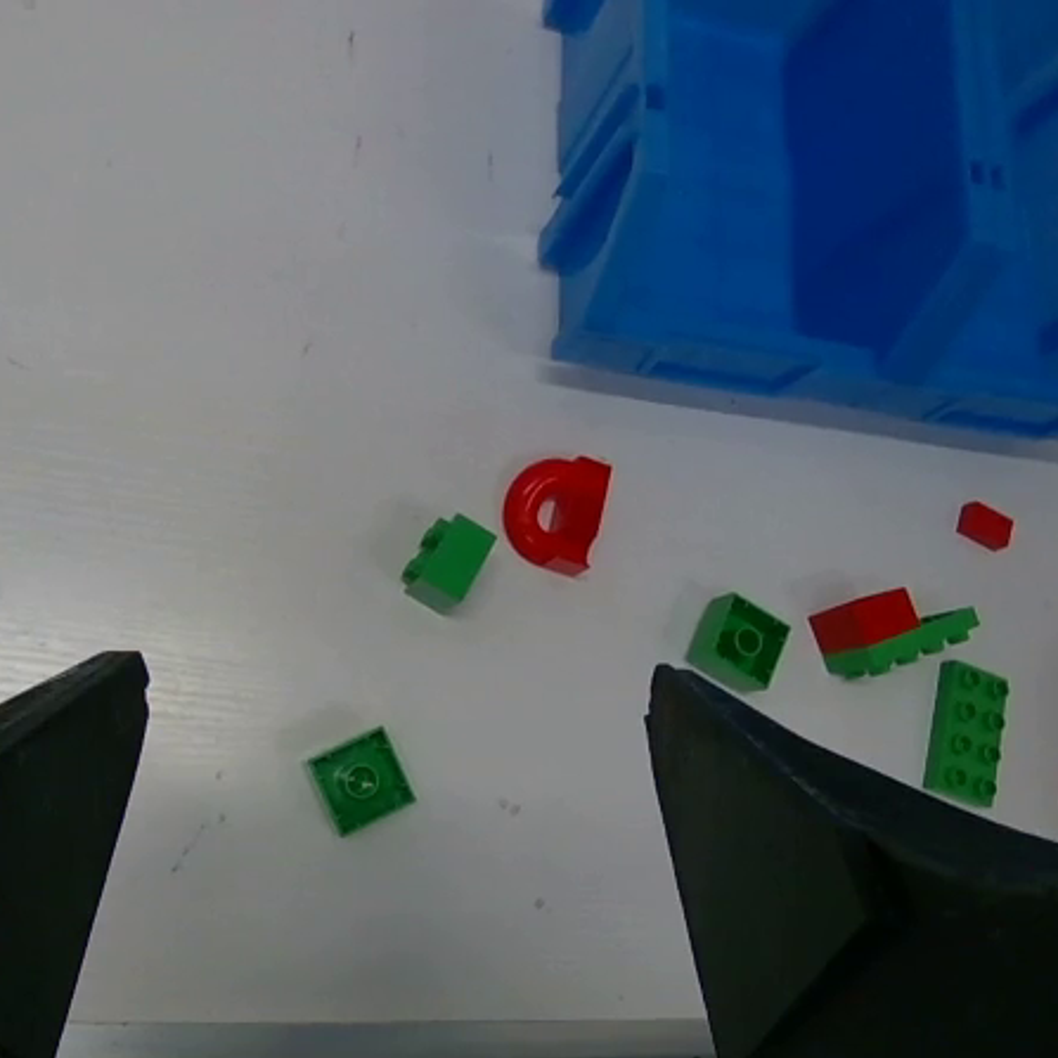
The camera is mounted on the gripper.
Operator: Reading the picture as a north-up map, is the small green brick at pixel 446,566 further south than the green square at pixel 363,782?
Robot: no
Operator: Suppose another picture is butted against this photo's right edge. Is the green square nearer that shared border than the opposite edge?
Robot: no
